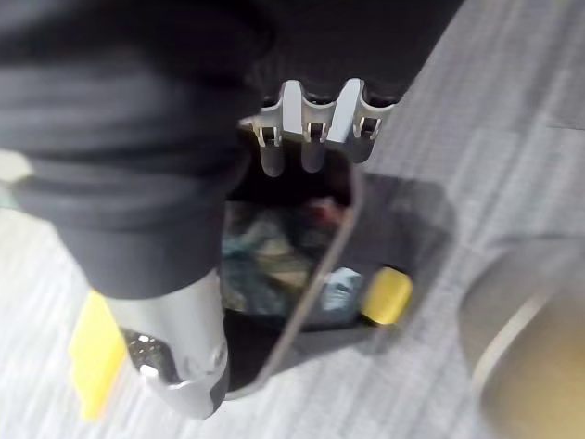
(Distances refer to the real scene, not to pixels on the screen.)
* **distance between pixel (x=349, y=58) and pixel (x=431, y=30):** 20 mm
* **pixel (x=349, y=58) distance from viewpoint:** 73 mm
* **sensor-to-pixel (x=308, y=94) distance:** 112 mm
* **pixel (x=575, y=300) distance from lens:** 217 mm
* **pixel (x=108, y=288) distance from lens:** 59 mm
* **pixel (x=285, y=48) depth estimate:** 63 mm
